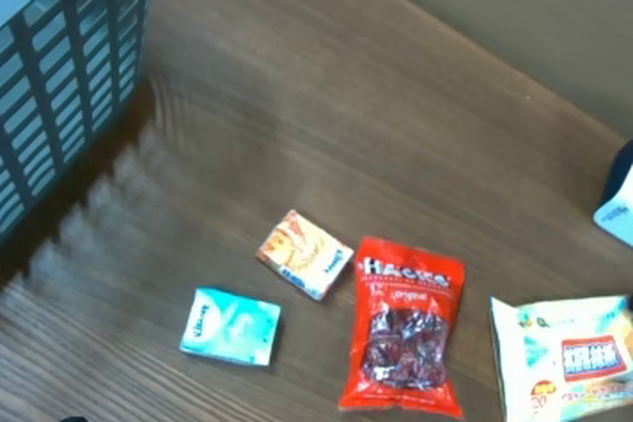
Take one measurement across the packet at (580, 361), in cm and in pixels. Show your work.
Physical span ~ 11.4 cm
Opposite edges: (570, 299), (590, 413)
Span in pixels = sqrt((590 - 570)**2 + (413 - 299)**2) = 116 px
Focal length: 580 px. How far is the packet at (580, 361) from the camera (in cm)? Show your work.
Distance = focal length * physical span / span in pixels = 580 * 11.4 / 116 = 57.0 cm
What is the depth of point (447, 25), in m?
0.71
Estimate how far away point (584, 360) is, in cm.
56.8
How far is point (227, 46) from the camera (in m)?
0.60
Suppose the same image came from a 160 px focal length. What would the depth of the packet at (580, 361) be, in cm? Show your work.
Distance = focal length * physical span / span in pixels = 160 * 11.4 / 116 = 15.7 cm
